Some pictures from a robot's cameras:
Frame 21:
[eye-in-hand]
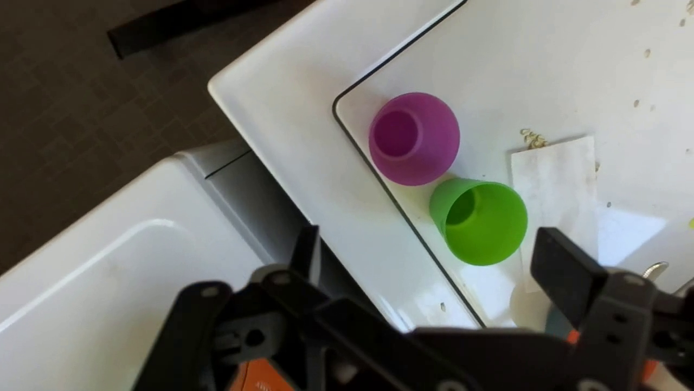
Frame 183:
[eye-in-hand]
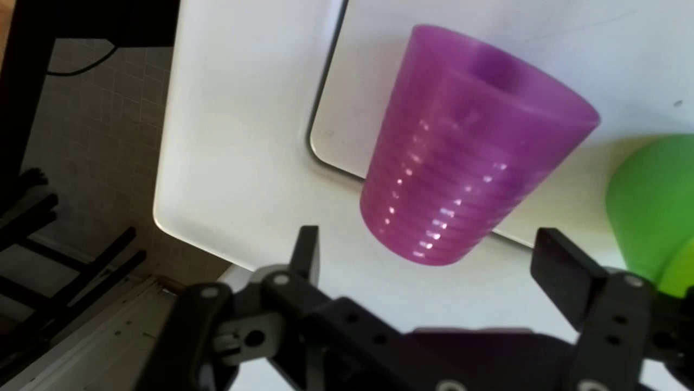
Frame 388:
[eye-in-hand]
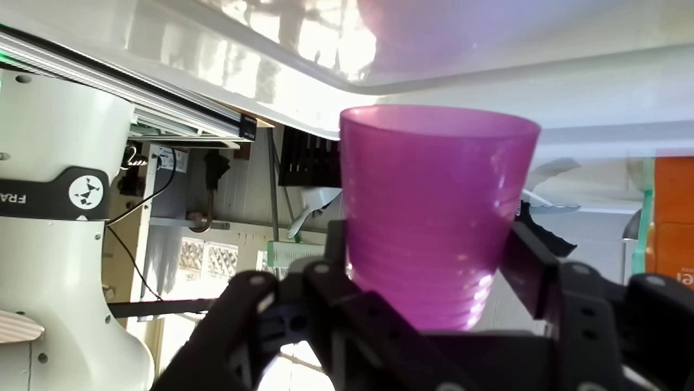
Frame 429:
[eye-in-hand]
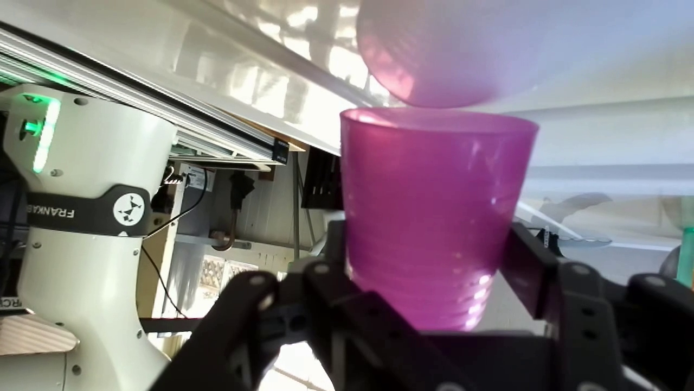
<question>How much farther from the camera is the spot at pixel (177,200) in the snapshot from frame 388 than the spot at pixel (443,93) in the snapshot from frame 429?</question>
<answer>183.9 centimetres.</answer>
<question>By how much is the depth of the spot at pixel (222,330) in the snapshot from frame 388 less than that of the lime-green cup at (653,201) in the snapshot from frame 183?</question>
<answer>5.3 centimetres.</answer>
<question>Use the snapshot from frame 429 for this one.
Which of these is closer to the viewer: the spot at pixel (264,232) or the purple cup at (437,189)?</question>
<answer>The purple cup at (437,189).</answer>
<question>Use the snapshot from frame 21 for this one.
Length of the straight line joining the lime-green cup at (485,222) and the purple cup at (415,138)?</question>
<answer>11.1 centimetres.</answer>
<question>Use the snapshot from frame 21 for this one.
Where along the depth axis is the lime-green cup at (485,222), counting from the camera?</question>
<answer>39.9 centimetres.</answer>
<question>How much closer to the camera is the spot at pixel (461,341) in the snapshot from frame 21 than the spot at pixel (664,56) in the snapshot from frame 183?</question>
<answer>7.4 centimetres.</answer>
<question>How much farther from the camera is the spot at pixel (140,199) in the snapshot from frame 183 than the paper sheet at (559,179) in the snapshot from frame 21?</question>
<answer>98.4 centimetres.</answer>
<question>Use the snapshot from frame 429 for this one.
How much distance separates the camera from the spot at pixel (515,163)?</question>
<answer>12.7 centimetres.</answer>
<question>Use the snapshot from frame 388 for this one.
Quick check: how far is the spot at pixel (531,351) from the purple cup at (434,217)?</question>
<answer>5.2 centimetres.</answer>
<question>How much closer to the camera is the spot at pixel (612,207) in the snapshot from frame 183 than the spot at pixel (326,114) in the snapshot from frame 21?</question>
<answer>21.4 centimetres.</answer>
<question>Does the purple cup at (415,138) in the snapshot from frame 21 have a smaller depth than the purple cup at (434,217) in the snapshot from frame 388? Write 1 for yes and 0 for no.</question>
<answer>0</answer>
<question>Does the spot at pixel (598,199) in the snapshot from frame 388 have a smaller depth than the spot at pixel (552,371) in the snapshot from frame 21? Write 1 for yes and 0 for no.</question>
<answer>0</answer>
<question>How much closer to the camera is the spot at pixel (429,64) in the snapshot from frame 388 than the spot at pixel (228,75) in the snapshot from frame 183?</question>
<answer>4.8 centimetres.</answer>
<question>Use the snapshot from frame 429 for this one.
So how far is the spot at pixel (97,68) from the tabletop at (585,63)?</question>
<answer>42.0 centimetres.</answer>
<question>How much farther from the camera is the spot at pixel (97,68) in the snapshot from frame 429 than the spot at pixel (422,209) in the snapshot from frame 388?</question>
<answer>25.6 centimetres.</answer>
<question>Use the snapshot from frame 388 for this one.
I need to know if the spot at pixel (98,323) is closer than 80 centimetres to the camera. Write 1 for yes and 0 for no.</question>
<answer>1</answer>
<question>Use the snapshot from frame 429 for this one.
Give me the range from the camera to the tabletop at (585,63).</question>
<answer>13.2 centimetres.</answer>
